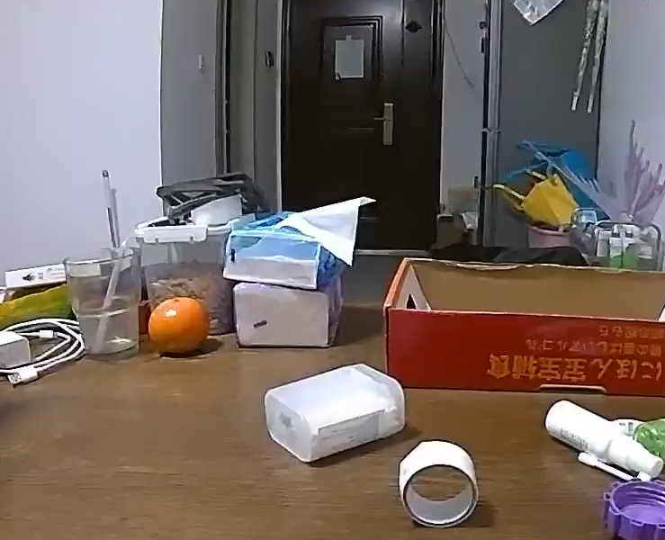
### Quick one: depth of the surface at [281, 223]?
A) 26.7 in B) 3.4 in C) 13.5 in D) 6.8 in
A

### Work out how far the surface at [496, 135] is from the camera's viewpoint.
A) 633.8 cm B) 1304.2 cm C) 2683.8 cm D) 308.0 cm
D

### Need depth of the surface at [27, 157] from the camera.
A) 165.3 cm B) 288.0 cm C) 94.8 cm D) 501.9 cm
B

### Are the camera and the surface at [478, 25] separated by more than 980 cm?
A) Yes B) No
B

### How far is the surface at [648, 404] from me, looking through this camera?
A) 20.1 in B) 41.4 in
A

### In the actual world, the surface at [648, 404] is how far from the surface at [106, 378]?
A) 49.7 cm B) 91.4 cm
A

